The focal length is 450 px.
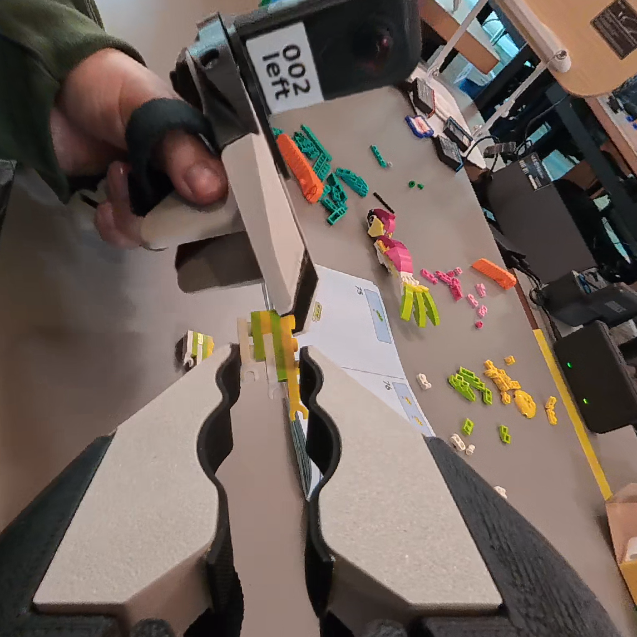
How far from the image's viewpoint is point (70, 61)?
20.9 centimetres

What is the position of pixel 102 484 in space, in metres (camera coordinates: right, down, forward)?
(-0.040, 0.031, 0.076)

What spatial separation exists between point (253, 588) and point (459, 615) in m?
0.182

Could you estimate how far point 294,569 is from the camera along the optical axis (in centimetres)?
22.5

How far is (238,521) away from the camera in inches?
8.69

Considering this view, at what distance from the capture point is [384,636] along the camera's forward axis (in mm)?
54

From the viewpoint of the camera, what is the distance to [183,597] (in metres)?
0.061

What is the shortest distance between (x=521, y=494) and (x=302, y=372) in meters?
0.359

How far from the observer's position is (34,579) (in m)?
0.057

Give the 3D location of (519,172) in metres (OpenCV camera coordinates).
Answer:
(0.335, -0.235, 0.860)

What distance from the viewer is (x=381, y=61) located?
0.245 metres

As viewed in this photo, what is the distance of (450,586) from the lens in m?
0.063

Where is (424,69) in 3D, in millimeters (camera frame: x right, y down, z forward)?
(185, -443, 944)

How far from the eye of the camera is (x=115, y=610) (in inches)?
2.15
